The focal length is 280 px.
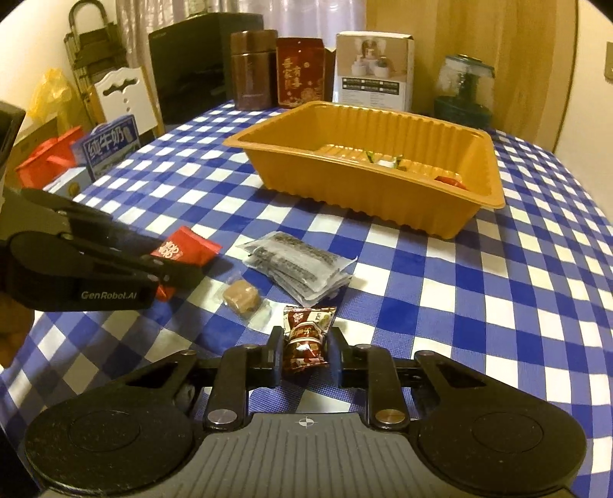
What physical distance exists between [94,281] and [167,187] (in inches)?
10.54

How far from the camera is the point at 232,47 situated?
1.577ft

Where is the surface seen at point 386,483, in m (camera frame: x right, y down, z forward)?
(0.014, 0.038, 0.038)

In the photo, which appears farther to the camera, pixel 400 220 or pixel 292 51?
pixel 292 51

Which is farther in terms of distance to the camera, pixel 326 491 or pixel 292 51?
pixel 292 51

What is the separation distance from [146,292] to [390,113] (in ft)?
1.213

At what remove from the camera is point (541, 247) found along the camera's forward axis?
23.5 centimetres

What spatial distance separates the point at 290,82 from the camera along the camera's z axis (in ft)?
1.710

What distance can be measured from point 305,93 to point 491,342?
57.0 cm

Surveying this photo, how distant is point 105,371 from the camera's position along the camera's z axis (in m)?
0.157

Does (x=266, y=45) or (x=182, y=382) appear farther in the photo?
(x=266, y=45)

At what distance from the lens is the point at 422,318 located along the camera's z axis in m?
0.187

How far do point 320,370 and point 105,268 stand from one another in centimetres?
13.3

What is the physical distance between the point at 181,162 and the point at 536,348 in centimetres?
48.2

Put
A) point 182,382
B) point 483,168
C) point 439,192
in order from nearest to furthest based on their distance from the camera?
point 182,382 < point 439,192 < point 483,168

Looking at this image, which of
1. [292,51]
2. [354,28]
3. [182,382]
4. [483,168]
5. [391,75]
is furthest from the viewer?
[354,28]

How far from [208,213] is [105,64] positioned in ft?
7.345

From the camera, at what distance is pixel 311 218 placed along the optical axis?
275 mm

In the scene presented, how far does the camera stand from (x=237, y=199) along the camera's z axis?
12.10 inches

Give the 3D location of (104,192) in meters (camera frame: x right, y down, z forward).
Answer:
(-0.299, -0.108, 0.340)

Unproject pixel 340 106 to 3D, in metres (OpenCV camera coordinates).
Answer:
(0.051, -0.235, 0.377)

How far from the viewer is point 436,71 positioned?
477 millimetres

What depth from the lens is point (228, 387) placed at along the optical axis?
0.225ft
